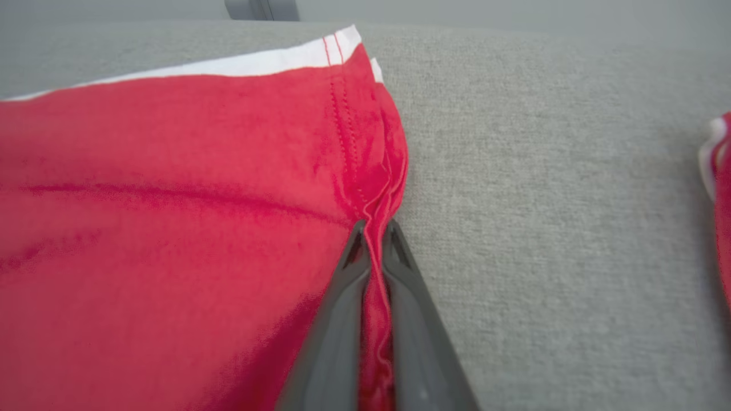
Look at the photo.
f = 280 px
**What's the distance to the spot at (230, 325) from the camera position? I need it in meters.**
0.089

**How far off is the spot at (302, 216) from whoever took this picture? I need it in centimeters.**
10.4

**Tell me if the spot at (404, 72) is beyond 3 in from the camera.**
Yep

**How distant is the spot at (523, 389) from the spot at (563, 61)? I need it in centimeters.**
16.2

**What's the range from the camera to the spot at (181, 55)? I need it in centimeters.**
15.9

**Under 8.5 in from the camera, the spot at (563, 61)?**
Yep

